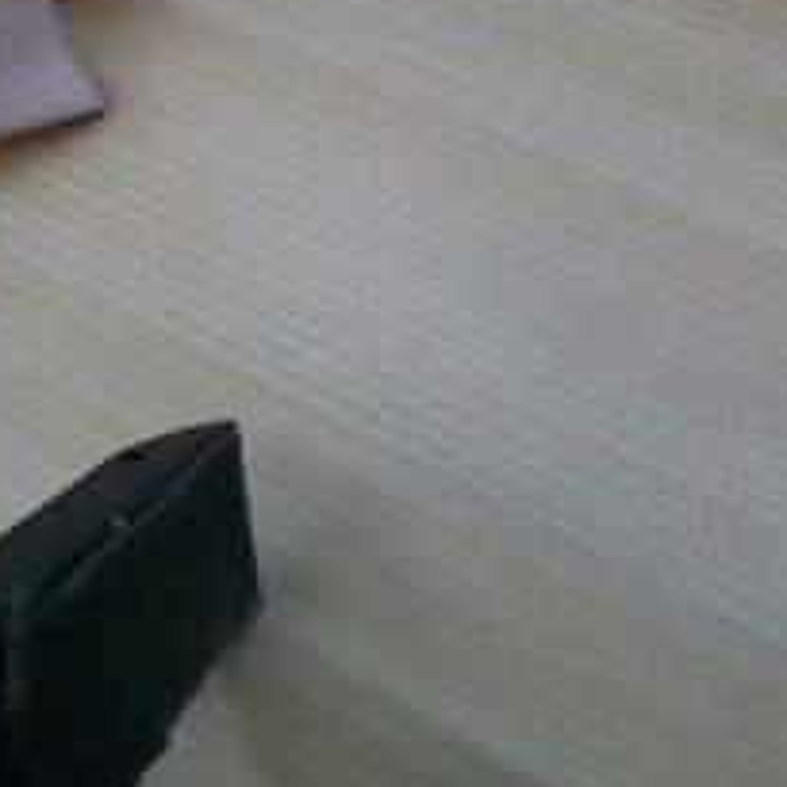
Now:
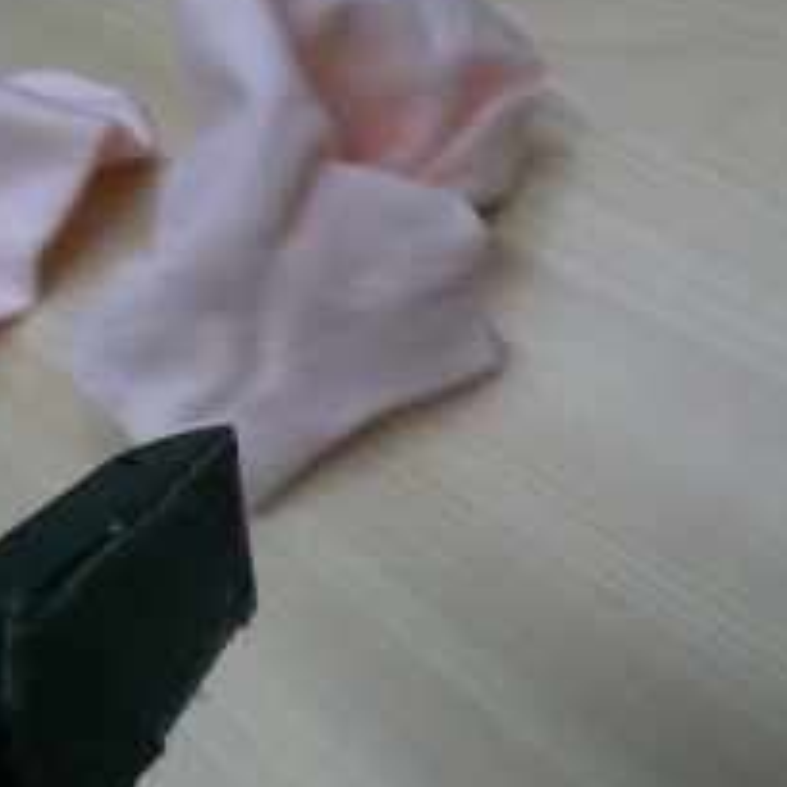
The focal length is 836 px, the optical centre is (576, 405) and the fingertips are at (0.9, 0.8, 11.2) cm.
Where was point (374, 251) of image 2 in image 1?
out of view
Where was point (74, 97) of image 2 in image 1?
out of view
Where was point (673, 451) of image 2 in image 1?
[323, 196]
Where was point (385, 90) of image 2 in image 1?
out of view
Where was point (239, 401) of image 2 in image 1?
out of view
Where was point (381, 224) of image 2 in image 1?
out of view
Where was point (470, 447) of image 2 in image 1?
[48, 206]
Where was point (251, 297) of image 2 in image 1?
out of view
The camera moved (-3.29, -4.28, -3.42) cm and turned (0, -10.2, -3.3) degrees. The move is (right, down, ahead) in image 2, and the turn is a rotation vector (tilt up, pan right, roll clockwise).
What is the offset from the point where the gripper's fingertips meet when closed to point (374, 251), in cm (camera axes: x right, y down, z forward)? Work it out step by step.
In image 1: out of view, so can't triangulate
Estimated depth: about 16.2 cm
Right of the camera = (x - centre x) * depth / focal length = (374 - 576) * 16.2 / 836 = -3.9 cm
Down from the camera = (y - centre y) * depth / focal length = (251 - 405) * 16.2 / 836 = -3.0 cm
From the fingertips = (right, down, depth) - fingertips = (-3.9, -3.0, 16.2) - (0.9, 0.8, 11.2) = (-4.8, -3.8, 5.0) cm
Between the fingers? no
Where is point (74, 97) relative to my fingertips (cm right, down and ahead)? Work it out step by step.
In image 1: out of view, so can't triangulate
Estimated depth: about 22.4 cm
Right of the camera: about -13.6 cm
Down from the camera: about -8.3 cm
From the fingertips = (right, down, depth) - fingertips = (-13.6, -8.3, 22.4) - (0.9, 0.8, 11.2) = (-14.5, -9.1, 11.2) cm
Between the fingers? no
